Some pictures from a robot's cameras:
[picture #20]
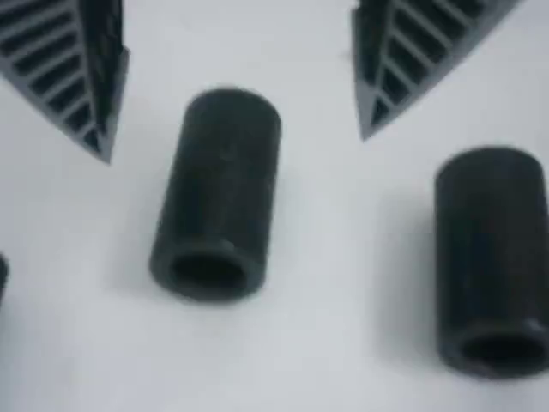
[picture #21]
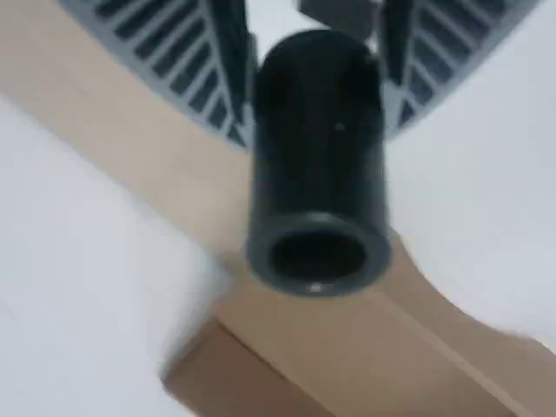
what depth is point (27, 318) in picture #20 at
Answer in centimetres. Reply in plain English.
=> The z-distance from the camera to point (27, 318) in picture #20 is 25.0 cm.
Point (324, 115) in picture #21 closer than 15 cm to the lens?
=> Yes.
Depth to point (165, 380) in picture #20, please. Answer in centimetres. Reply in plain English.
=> Point (165, 380) in picture #20 lies at roughly 25.7 cm from the camera.
